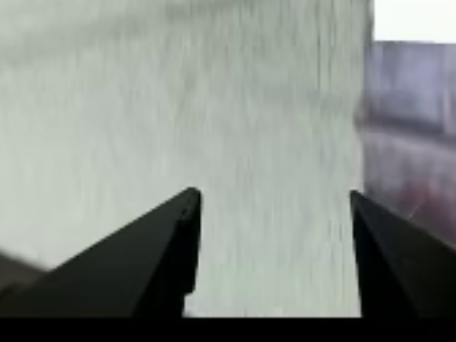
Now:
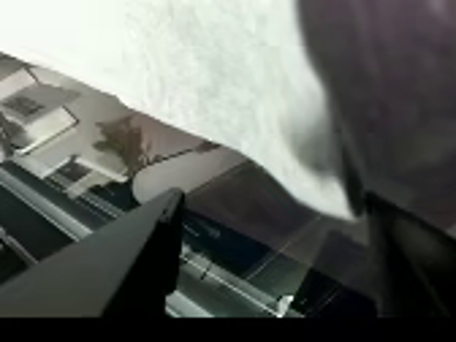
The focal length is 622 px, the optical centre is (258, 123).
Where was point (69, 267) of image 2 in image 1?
on the gripper
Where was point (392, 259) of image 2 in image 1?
on the gripper
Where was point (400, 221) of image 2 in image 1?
on the gripper
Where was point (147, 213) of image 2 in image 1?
on the gripper
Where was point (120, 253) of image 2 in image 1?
on the gripper
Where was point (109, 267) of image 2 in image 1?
on the gripper
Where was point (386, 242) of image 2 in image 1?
on the gripper
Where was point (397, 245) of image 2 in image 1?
on the gripper
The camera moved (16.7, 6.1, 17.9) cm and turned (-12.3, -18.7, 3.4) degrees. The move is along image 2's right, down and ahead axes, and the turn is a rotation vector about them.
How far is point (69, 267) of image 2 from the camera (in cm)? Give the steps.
Same point in image 1: it moves with the camera, so can't triangulate
Estimated depth ~ 13.4 cm
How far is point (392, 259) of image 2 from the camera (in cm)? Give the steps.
Same point in image 1: it moves with the camera, so can't triangulate
Estimated depth ~ 16.7 cm
